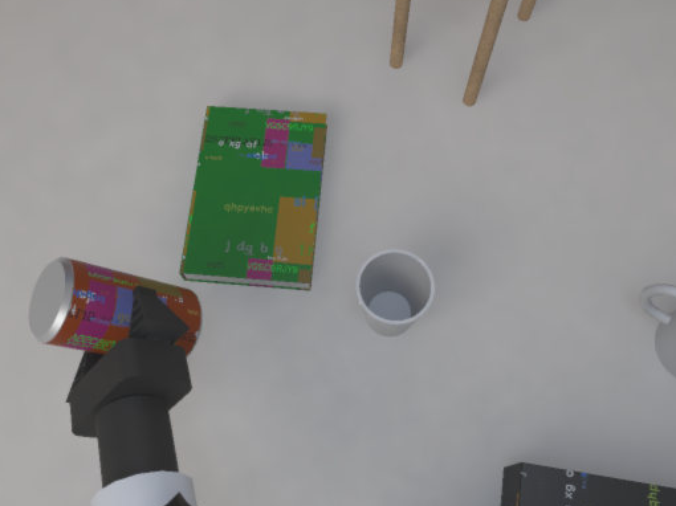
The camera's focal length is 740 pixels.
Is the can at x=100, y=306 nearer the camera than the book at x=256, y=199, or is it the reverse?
the can
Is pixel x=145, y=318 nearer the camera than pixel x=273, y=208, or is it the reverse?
pixel x=145, y=318
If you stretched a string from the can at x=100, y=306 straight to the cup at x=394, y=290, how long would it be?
around 28.6 centimeters
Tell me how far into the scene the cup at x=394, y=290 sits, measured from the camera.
around 71.4 centimeters
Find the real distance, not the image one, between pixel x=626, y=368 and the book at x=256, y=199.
around 38.2 centimeters
